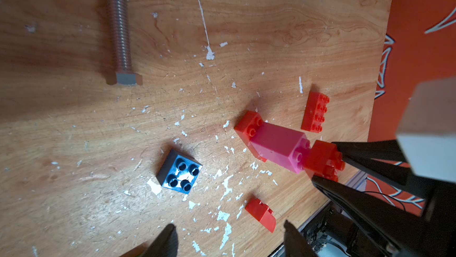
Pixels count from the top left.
The blue brick at (180,170) is roughly 1.4 inches across.
The blue brick at (180,170) is at a depth of 6.6 inches.
